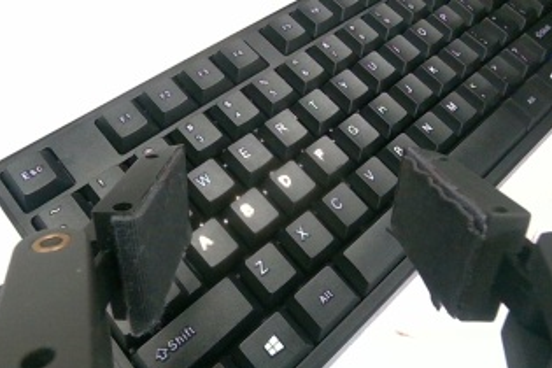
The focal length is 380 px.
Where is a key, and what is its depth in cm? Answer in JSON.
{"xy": [197, 333], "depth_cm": 11.8}
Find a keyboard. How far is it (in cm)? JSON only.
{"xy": [349, 79], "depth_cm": 16.6}
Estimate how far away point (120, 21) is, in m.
0.193
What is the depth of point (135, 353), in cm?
11.4
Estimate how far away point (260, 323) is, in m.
0.125
